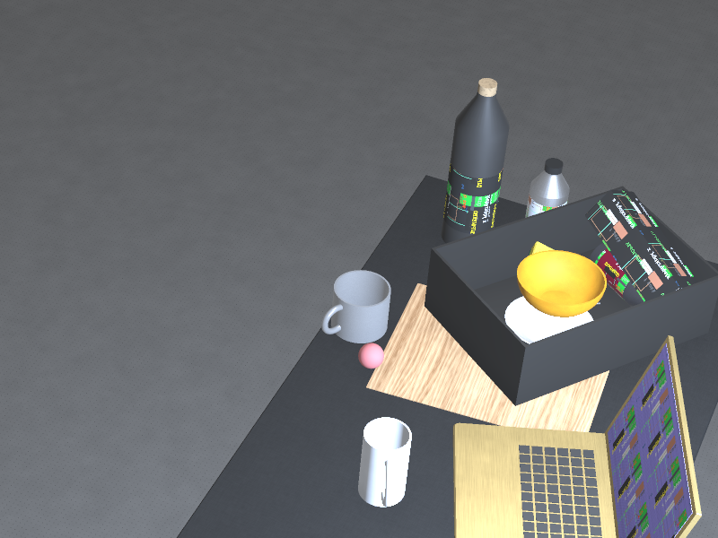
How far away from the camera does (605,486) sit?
2550 millimetres

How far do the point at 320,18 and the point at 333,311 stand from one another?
8.523 feet

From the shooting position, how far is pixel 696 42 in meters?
5.238

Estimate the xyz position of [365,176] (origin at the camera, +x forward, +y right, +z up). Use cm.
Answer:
(460.6, 1.8, 24.3)

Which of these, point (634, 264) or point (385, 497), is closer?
point (385, 497)

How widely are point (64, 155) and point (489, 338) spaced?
7.091ft

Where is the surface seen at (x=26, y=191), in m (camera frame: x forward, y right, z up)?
(4.456, -0.840, 0.196)

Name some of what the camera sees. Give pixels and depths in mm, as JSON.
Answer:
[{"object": "bowl", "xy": [560, 282], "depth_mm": 2792}, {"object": "mug", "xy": [359, 307], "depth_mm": 2723}]

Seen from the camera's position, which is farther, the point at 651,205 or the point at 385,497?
the point at 651,205

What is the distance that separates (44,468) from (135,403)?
27.2 centimetres

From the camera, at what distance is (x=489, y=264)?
2866 mm

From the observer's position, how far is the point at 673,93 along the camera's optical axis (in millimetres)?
5014

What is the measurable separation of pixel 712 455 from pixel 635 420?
4.691ft

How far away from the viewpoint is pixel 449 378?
2720 mm

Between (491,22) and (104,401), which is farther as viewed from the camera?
(491,22)

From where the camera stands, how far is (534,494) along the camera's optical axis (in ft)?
8.294

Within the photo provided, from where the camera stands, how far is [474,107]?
281.7 cm

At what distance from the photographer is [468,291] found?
2708 millimetres
